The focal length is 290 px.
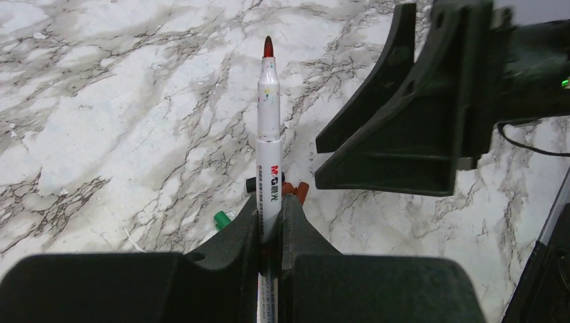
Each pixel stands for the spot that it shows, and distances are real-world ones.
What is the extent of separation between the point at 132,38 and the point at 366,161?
31.3 cm

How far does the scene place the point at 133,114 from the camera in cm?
29.9

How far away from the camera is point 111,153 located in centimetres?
27.9

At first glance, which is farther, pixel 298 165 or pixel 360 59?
pixel 360 59

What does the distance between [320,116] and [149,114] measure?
0.622 feet

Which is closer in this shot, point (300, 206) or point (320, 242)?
point (320, 242)

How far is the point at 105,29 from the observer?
331mm

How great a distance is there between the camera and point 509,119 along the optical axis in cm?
16.9

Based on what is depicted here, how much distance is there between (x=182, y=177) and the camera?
28.6 cm

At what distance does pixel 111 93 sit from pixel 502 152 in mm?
492

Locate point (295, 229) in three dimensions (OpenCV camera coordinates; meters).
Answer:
(0.003, 0.021, 0.097)

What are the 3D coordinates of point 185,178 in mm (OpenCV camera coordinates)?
(-101, 13, 286)

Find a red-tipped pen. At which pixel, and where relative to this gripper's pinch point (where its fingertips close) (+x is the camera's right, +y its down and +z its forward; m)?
(270, 121), offset (0.001, -0.034, -0.043)

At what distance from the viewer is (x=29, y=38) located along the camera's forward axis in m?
0.31

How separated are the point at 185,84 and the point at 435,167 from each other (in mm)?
271

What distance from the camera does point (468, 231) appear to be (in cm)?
33.5

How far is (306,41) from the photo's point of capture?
39.3 centimetres

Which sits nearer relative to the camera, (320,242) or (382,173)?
(320,242)
